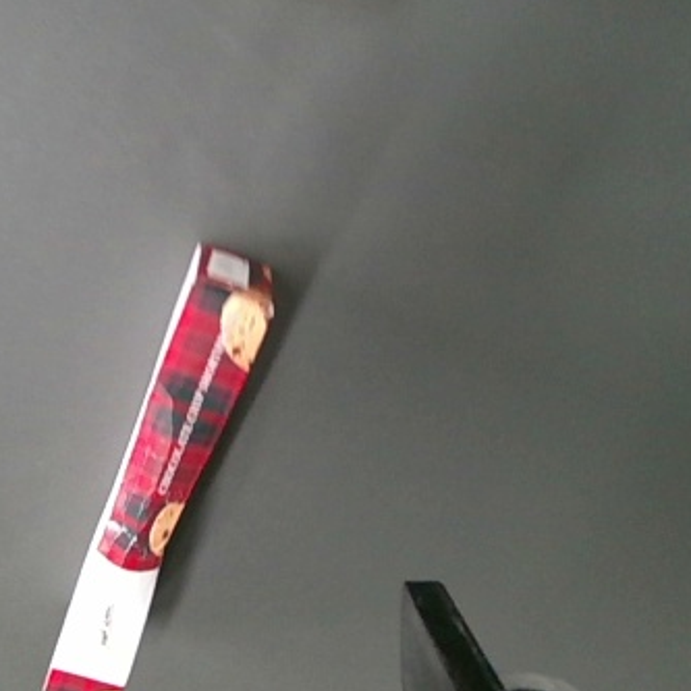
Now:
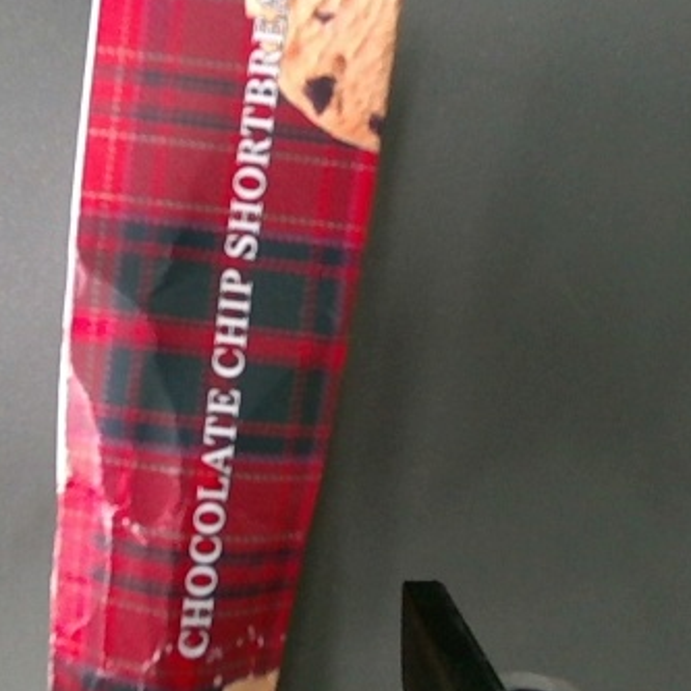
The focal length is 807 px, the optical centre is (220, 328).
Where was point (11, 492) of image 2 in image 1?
[91, 415]
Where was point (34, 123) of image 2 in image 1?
[140, 270]
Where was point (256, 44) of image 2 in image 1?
[220, 334]
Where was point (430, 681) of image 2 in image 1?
on the gripper
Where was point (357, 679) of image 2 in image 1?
[217, 527]
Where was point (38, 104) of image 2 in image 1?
[144, 263]
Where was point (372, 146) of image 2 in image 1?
[249, 367]
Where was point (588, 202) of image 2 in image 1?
[367, 358]
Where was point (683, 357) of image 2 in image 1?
[392, 432]
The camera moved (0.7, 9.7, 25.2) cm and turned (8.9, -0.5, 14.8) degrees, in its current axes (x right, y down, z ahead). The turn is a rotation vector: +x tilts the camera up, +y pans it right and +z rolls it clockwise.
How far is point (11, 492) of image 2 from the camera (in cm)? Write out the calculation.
In image 1: (91, 415)
Lens distortion: small
Corrected for the turn = (91, 415) rotated by (-8.9, 0.5, -14.8) degrees = (138, 574)
Parallax in x = 138 - 11 = 127 px
Pixels from centre = 138 - 220 = -82 px
Depth = (focal length * move right - pixels from centre * move ahead) / parallax = (807 * 0.7 - (-82) * 25.2) / 127 = (564.9 - (-2066.4)) / 127 = 2631.3 / 127 = 20.7 cm
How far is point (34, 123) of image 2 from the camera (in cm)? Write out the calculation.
In image 1: (140, 270)
Lens distortion: small
Corrected for the turn = (140, 270) rotated by (-8.9, 0.5, -14.8) degrees = (151, 416)
Parallax in y = 416 - 123 = 293 px
Pixels from centre = 416 - 328 = 88 px
Depth = (focal length * move down - pixels from centre * move ahead) / parallax = (807 * 9.7 - 88 * 25.2) / 293 = (7827.9 - 2217.6) / 293 = 5610.3 / 293 = 19.1 cm
